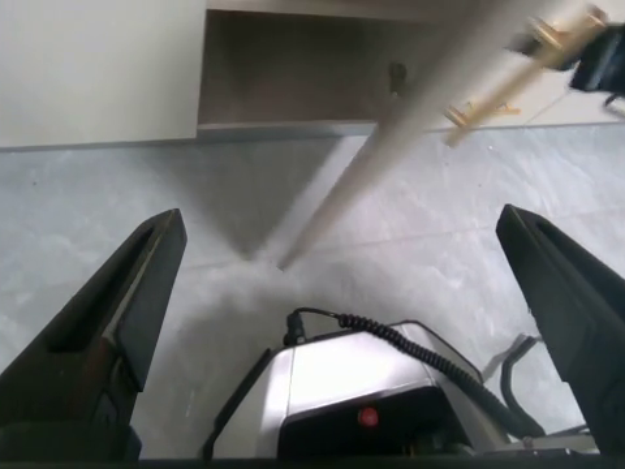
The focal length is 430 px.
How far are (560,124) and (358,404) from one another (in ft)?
3.43

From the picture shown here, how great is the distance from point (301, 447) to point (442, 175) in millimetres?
760

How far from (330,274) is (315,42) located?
495 millimetres

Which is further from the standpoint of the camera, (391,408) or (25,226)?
(25,226)

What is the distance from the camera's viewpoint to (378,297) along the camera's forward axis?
0.92 metres

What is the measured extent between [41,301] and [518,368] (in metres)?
1.00

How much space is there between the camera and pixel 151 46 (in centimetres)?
54.8

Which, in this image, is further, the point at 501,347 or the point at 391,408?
the point at 501,347

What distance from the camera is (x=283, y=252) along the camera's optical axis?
2.906 feet

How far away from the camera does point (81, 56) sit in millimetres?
537

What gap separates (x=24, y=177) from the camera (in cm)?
77.4

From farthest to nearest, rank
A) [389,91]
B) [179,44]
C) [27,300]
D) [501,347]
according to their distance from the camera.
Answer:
[501,347] → [389,91] → [27,300] → [179,44]

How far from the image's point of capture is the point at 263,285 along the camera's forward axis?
0.85 metres

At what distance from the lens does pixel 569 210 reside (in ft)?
3.84

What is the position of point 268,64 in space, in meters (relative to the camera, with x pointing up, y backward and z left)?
(0.341, -0.854, 0.090)

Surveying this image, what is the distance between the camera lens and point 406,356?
0.64 meters

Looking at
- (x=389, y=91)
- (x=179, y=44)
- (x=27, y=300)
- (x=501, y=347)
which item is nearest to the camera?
(x=179, y=44)

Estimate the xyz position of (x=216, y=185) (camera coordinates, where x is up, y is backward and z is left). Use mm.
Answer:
(101, -886, 203)

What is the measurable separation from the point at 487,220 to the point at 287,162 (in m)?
0.53

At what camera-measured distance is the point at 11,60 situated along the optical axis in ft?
1.69

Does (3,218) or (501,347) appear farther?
(501,347)

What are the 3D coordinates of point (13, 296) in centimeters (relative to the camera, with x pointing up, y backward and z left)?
(-10.6, -70.9, 51.1)

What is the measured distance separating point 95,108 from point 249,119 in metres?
0.26
